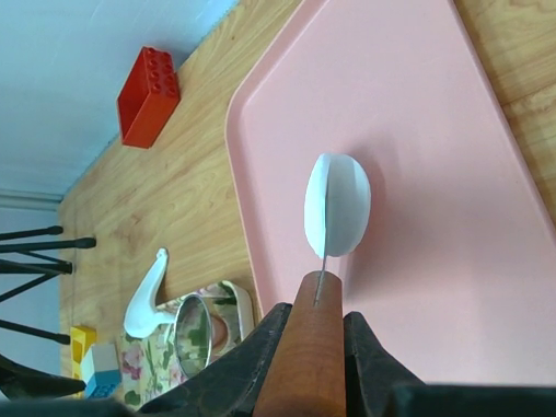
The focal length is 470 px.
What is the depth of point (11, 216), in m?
0.943
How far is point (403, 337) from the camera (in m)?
0.268
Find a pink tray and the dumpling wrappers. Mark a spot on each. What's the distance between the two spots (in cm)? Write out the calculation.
Pink tray: pixel (448, 252), depth: about 24.6 cm
Dumpling wrappers: pixel (338, 205), depth: about 26.8 cm
Offset in the image plane: about 6.3 cm
Depth offset = 26.8 - 24.6 = 2.2 cm
Total distance = sqrt(offset in the image plane^2 + depth offset^2) = sqrt(6.3^2 + 2.2^2) = 6.7 cm
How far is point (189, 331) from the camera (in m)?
0.416
